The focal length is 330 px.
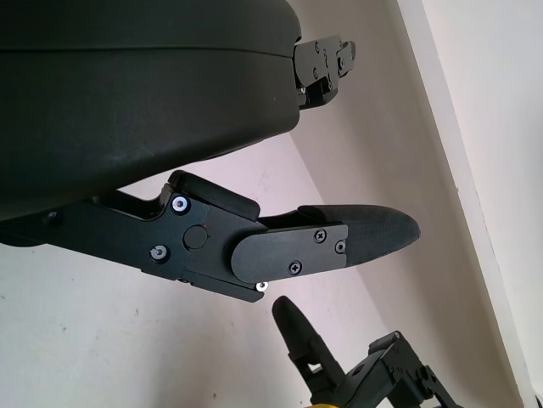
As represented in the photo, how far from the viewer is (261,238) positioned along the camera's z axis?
8.1cm

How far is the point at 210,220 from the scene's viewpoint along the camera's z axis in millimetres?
77
